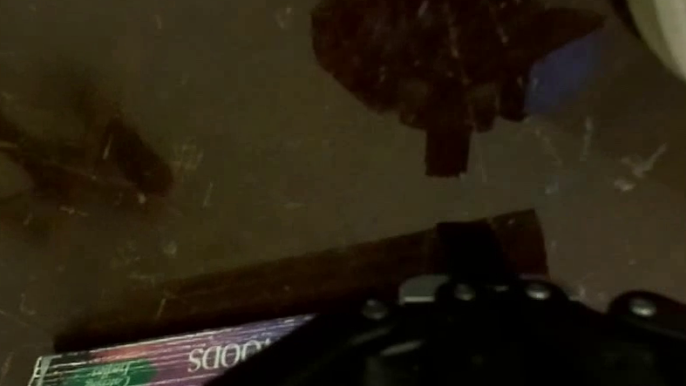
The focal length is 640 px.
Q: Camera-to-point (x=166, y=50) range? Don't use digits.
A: eighteen centimetres
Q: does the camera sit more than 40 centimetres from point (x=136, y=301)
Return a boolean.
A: false
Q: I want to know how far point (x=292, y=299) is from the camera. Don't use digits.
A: twenty-two centimetres
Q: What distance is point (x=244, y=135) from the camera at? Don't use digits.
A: nineteen centimetres
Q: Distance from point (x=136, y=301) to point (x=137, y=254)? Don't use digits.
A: two centimetres
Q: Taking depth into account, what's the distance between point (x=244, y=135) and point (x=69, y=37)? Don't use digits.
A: five centimetres
